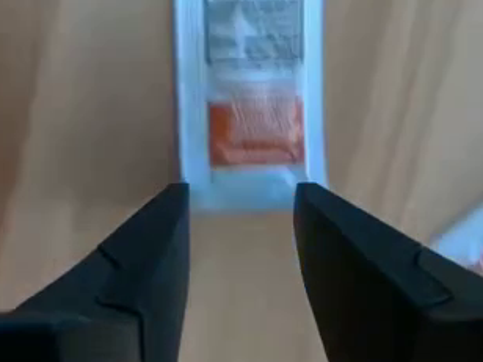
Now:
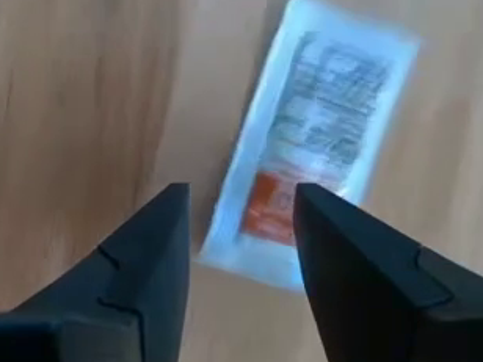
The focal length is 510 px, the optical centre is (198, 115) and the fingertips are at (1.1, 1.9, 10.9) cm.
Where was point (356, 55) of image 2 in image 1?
out of view
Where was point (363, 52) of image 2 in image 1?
out of view
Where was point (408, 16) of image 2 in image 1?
out of view
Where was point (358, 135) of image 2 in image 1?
[294, 33]
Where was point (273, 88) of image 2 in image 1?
[193, 14]
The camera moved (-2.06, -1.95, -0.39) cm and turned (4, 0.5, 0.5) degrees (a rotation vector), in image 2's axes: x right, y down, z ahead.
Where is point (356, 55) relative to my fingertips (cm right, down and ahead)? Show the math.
In image 1: out of view, so can't triangulate
Depth: about 12.4 cm
Right of the camera = (x - centre x) * depth / focal length = (356 - 198) * 12.4 / 510 = 3.8 cm
Down from the camera = (y - centre y) * depth / focal length = (55 - 115) * 12.4 / 510 = -1.5 cm
From the fingertips = (right, down, depth) - fingertips = (3.8, -1.5, 12.4) - (1.1, 1.9, 10.9) = (2.7, -3.4, 1.5) cm
Would the fingertips close on that exact spot? no
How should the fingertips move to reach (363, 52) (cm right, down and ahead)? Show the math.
In image 1: out of view, so can't triangulate
Depth: about 12.4 cm
Right of the camera = (x - centre x) * depth / focal length = (363 - 198) * 12.4 / 510 = 4.0 cm
Down from the camera = (y - centre y) * depth / focal length = (52 - 115) * 12.4 / 510 = -1.5 cm
From the fingertips = (right, down, depth) - fingertips = (4.0, -1.5, 12.4) - (1.1, 1.9, 10.9) = (2.9, -3.4, 1.5) cm
Would the fingertips close on that exact spot? no
